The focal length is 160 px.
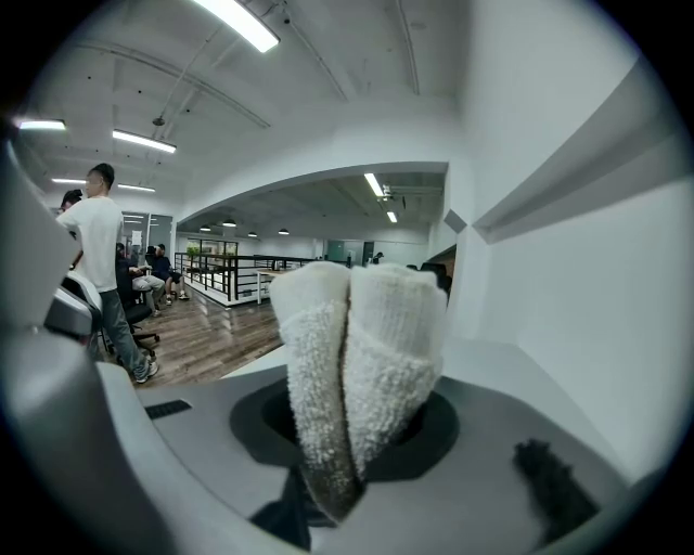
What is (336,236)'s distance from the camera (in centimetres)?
550.8

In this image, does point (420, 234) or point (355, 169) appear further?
point (420, 234)

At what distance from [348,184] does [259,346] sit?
461.2 centimetres

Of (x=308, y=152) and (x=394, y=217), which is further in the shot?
(x=394, y=217)

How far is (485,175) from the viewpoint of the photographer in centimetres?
79.7

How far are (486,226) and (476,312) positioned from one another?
0.71 meters

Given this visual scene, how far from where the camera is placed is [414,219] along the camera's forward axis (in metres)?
4.92

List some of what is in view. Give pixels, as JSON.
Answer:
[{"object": "cloth", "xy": [357, 369]}, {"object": "standing person", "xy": [95, 260]}]

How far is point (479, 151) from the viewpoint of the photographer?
2.710ft

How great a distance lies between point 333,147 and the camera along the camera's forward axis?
1.67 m

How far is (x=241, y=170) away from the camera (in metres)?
2.40

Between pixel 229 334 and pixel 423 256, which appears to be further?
pixel 423 256

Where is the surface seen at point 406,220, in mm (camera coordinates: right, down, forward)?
(1848, -1924, 5012)

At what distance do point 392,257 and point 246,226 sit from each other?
207.54 inches

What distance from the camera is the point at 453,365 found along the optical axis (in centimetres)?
46.4

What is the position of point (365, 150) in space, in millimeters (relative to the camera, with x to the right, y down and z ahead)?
(181, -1434, 1527)

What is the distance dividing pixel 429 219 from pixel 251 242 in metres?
6.16

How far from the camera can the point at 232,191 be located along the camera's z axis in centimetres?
250.2
